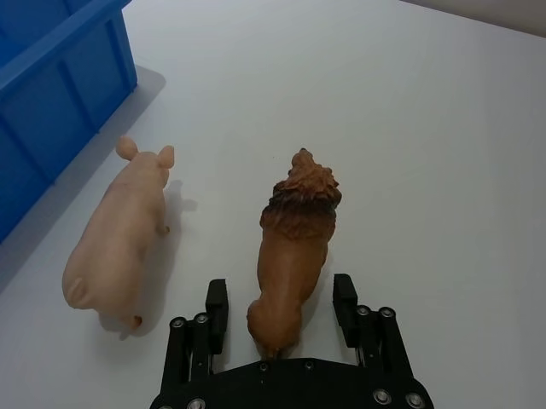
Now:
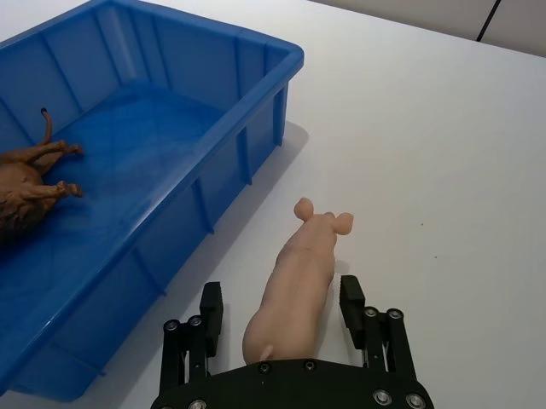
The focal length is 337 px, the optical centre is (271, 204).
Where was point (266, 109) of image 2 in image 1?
[97, 48]
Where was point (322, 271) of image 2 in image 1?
[143, 203]
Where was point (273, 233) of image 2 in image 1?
hidden
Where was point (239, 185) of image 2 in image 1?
[85, 134]
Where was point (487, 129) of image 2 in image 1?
[344, 68]
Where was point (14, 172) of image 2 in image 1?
out of view
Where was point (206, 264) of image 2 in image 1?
[45, 218]
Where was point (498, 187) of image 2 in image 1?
[349, 119]
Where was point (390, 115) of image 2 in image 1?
[253, 57]
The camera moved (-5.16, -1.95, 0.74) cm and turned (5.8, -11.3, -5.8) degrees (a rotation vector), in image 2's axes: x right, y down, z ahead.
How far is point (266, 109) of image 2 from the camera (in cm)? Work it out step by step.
Same point in image 1: (97, 48)
Lens distortion: small
Without the rotation = (97, 48) rotated by (-5.8, 11.3, 5.8) degrees = (192, 85)
Parallax in x = 192 - 266 = -74 px
Pixels from centre = 192 - 271 = -79 px
Depth = (focal length × move right - pixels from centre × move ahead) / parallax = (337 × (-5.16) - (-79) × 0.74) / (-74) = (-1738.92 - (-58.46)) / (-74) = -1680.46 / (-74) = 22.7 cm
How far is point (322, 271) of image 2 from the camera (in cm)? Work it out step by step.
Same point in image 1: (143, 203)
Lens distortion: small
Without the rotation = (143, 203) rotated by (-5.8, 11.3, 5.8) degrees = (213, 227)
Parallax in x = 213 - 322 = -109 px
Pixels from centre = 213 - 271 = -58 px
Depth = (focal length × move right - pixels from centre × move ahead) / parallax = (337 × (-5.16) - (-58) × 0.74) / (-109) = (-1738.92 - (-42.92)) / (-109) = -1696 / (-109) = 15.6 cm
